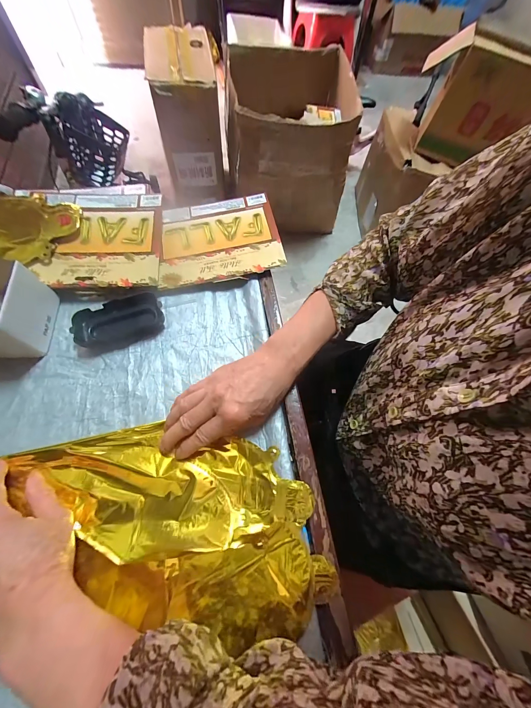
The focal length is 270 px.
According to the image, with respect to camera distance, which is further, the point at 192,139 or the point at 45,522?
the point at 192,139

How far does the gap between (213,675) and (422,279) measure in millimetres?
371

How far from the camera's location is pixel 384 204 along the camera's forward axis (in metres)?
1.485

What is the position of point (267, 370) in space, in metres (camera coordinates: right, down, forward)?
(0.002, 0.018, 0.295)

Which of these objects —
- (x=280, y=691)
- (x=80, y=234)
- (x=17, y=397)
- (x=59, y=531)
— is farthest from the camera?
(x=80, y=234)

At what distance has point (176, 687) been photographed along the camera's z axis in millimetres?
160

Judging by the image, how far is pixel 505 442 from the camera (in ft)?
0.570

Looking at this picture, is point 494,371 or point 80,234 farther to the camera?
point 80,234

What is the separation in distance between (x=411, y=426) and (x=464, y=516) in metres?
0.074

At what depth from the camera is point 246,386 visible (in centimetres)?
28.7

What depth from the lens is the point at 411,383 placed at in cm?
24.8

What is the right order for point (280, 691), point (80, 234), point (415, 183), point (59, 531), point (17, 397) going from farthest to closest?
point (415, 183), point (80, 234), point (17, 397), point (59, 531), point (280, 691)

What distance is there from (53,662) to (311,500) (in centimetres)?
22.5

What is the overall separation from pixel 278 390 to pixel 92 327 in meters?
0.265

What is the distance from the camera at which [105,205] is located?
0.415 meters

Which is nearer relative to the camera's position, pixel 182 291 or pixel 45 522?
pixel 45 522

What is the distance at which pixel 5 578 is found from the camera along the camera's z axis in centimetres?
21.0

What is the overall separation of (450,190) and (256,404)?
28.3cm

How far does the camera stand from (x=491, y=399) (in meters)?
0.180

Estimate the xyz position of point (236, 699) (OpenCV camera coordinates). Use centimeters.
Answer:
(-1.7, 20.4, 15.9)

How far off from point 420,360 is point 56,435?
40.3 cm

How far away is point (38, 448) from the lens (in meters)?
0.309

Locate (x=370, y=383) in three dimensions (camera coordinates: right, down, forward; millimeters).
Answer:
(118, 33, 303)
